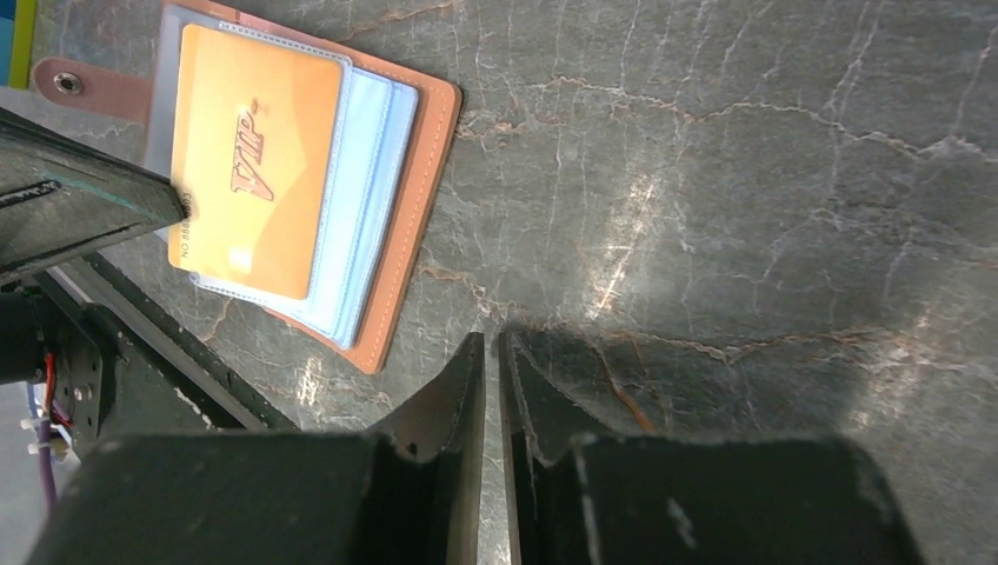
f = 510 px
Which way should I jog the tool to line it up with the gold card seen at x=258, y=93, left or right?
left
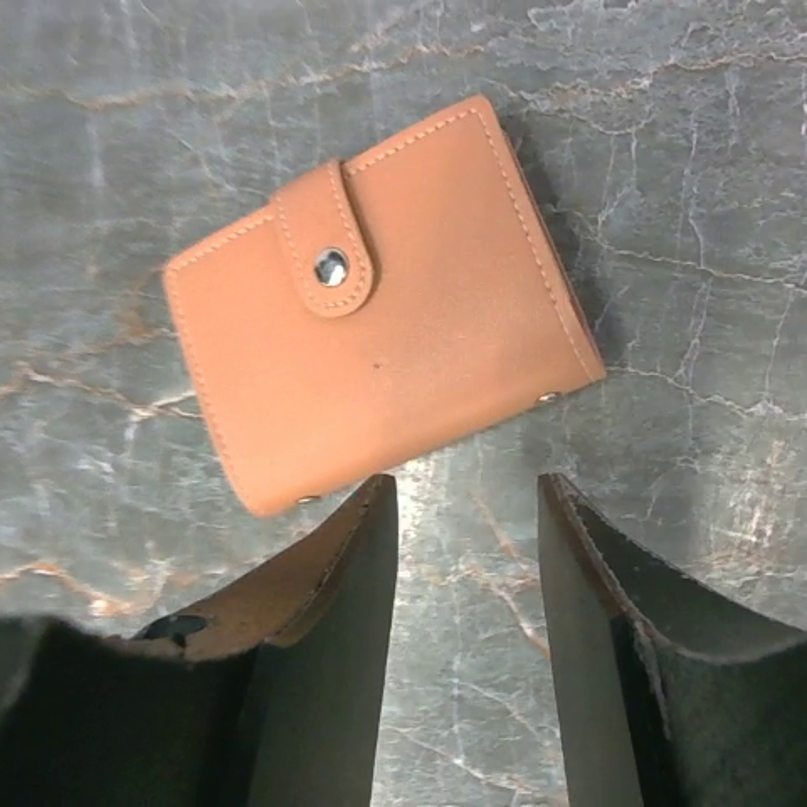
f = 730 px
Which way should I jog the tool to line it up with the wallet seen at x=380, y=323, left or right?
left
